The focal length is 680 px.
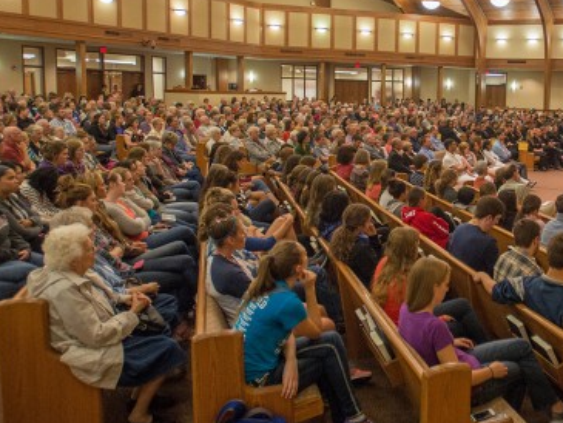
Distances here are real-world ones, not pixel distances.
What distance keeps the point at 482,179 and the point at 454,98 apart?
1888 centimetres

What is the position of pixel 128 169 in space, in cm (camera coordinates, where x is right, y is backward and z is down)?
(-132, -618, -37)

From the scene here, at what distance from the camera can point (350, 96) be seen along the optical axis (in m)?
26.6

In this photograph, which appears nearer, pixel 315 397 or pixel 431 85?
pixel 315 397

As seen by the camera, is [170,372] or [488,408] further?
[170,372]

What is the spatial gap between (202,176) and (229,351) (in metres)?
6.50

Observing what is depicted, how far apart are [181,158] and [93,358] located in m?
6.76

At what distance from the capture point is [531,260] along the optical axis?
3.45 metres

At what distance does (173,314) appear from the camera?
394cm

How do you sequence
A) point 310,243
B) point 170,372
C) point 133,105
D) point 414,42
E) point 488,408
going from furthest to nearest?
1. point 414,42
2. point 133,105
3. point 310,243
4. point 170,372
5. point 488,408

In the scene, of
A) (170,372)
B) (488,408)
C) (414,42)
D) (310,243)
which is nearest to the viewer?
(488,408)

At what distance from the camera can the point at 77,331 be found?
3.01 meters

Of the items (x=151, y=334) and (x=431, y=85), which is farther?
(x=431, y=85)

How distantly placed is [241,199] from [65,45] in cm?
1440

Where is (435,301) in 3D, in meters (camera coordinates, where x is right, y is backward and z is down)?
(0.64, -2.77, 0.37)

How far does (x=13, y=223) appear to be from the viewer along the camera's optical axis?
14.7 ft

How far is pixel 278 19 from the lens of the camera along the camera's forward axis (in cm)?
2290

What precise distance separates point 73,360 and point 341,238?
1.68 meters

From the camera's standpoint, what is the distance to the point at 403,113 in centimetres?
1768

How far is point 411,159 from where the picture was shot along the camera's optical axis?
33.4ft

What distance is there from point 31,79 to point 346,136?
10324 mm

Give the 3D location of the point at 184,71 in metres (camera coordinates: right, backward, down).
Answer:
(-2.99, -21.95, -4.35)

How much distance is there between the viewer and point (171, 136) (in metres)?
8.59
